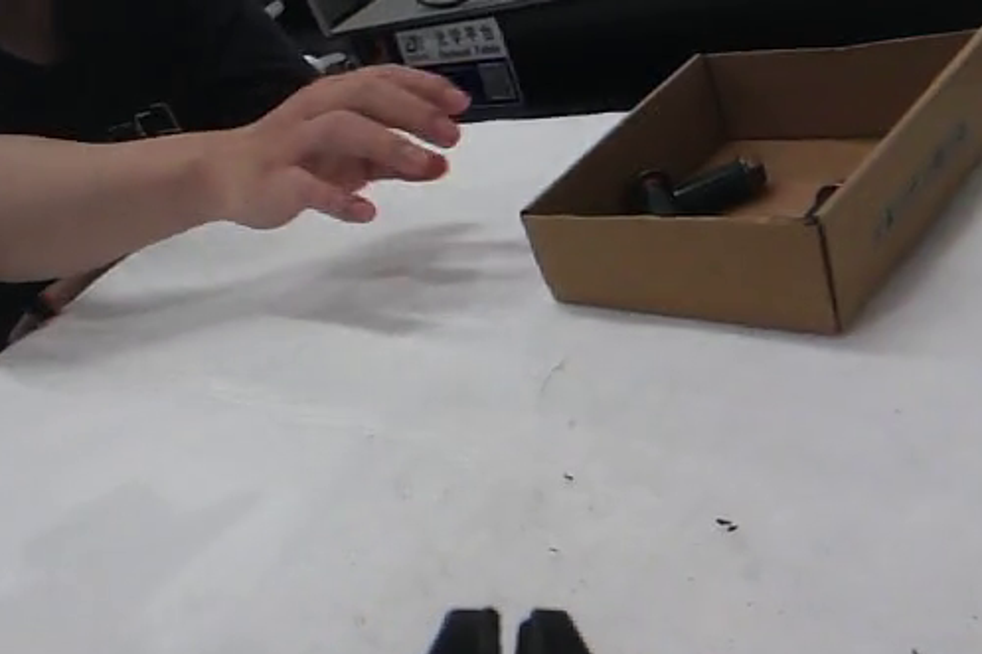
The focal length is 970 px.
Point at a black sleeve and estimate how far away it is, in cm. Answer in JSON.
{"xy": [247, 64], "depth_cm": 90.5}
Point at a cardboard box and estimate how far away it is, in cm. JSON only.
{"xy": [678, 267], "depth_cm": 41.5}
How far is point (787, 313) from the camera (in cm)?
39.3
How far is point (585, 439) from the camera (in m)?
0.397
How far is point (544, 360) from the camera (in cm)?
45.6
